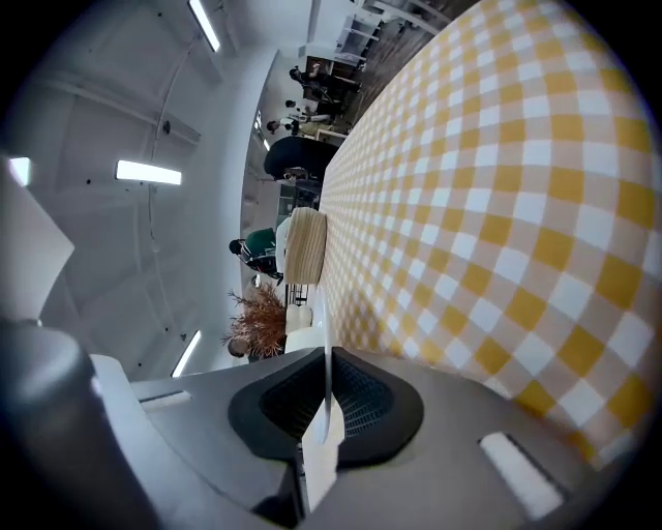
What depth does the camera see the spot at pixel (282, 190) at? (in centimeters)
About 412.6 centimeters from the camera.
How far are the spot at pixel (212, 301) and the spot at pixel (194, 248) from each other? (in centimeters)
My estimate is 136.7 centimeters.
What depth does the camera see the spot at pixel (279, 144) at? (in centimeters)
161.9 centimeters.
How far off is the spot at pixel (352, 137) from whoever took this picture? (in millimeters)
Roughly 221 millimeters from the viewpoint.
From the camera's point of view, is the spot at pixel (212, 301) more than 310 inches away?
no
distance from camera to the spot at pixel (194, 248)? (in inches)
It's 110.7 inches away.
